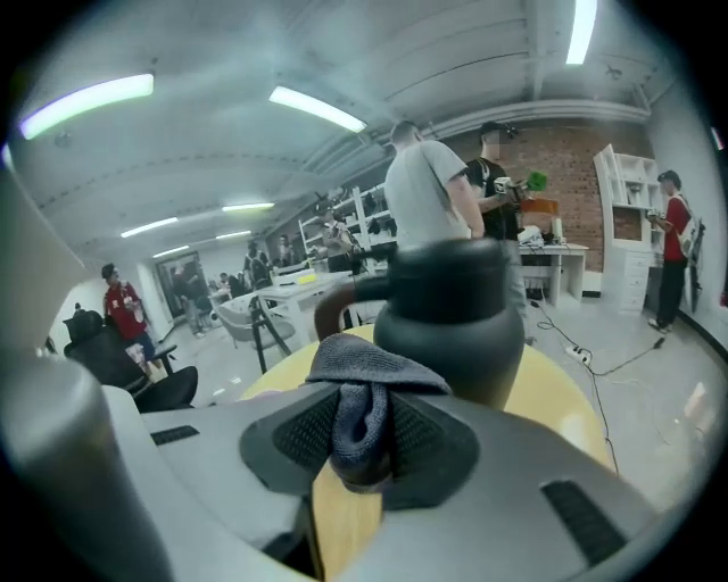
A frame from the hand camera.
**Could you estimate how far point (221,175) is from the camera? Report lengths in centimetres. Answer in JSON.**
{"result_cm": 229.4}

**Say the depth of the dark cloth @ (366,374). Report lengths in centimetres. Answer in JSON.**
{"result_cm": 9.0}

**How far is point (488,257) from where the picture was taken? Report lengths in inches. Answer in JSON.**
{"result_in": 3.8}

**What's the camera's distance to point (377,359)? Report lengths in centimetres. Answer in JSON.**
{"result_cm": 9.6}

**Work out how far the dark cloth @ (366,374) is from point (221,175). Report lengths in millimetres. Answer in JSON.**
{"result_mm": 4208}

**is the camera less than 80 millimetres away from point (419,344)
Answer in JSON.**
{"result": false}

